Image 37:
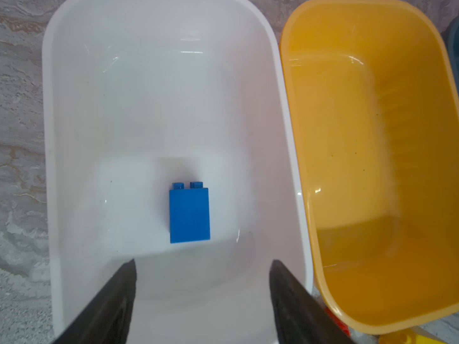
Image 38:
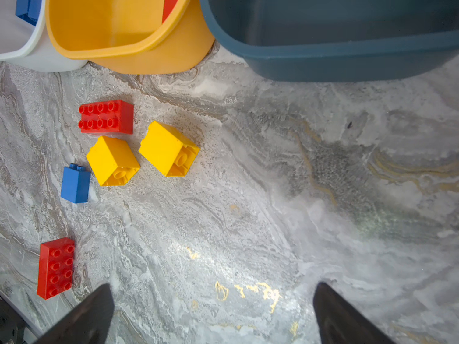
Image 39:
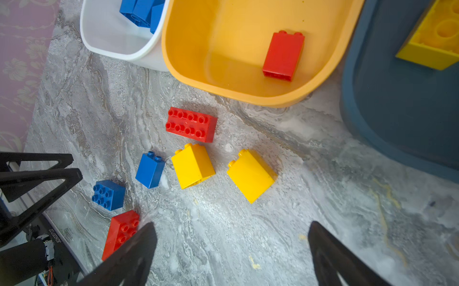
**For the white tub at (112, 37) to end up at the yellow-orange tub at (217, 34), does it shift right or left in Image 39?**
Right

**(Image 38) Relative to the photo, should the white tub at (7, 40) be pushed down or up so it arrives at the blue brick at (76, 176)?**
Down

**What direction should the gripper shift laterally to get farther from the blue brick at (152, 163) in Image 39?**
Right

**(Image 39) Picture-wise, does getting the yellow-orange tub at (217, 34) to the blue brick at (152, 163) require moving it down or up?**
Down

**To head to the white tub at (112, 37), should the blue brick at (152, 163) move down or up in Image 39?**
Up

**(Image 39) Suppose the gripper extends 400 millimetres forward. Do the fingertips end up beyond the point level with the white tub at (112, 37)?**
Yep

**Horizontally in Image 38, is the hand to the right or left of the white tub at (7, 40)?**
Right

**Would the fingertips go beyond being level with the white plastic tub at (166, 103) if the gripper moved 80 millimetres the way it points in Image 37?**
Nope

